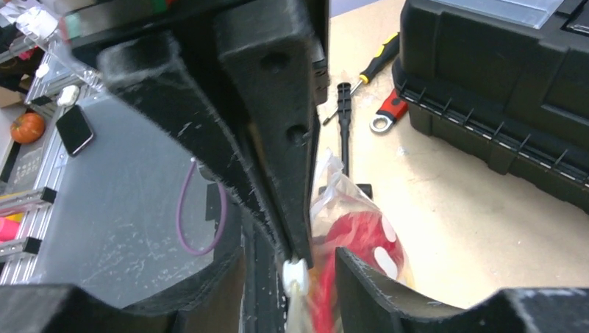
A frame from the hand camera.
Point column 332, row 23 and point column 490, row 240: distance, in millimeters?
479mm
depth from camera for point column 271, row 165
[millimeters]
115mm
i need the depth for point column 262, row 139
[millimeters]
106mm
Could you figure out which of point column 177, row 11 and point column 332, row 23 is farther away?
Point column 332, row 23
